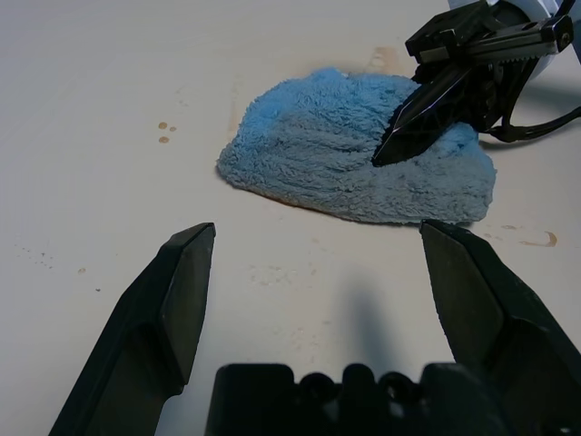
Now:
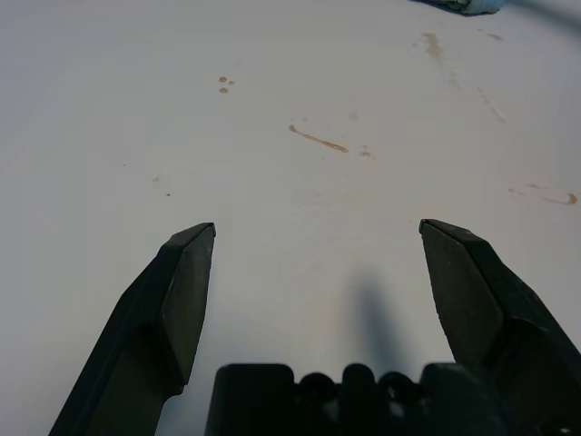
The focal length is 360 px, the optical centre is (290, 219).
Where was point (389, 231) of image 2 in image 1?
[353, 262]
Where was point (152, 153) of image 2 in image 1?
[98, 192]
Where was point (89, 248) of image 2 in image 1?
[23, 309]
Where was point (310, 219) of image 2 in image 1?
[269, 255]
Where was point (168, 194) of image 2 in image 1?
[115, 239]
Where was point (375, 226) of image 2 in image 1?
[338, 258]
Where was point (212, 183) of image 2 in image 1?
[164, 222]
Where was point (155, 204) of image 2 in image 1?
[100, 251]
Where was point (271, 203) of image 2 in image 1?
[227, 240]
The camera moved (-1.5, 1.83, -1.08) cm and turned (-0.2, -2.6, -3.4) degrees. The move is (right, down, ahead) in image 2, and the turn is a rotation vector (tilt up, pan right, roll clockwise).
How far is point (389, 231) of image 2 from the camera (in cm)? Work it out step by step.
In image 1: (353, 262)
Lens distortion: small
Corrected for the turn = (353, 262) rotated by (0.2, 2.6, 3.4) degrees = (367, 265)
Disparity in y = 265 - 231 = 34 px
Pixels from centre = 265 - 219 = 46 px
Depth = (focal length * move down - pixels from centre * move ahead) / disparity = (360 * 1.83 - 46 * (-1.08)) / 34 = (658.8 - (-49.68)) / 34 = 708.48 / 34 = 20.8 cm
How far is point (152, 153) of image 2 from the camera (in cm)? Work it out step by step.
In image 1: (98, 192)
Lens distortion: small
Corrected for the turn = (98, 192) rotated by (0.2, 2.6, 3.4) degrees = (120, 181)
Disparity in x = 120 - 152 = -32 px
Pixels from centre = 120 - 290 = -170 px
Depth = (focal length * move right - pixels from centre * move ahead) / disparity = (360 * (-1.5) - (-170) * (-1.08)) / (-32) = (-540 - 183.6) / (-32) = -723.6 / (-32) = 22.6 cm
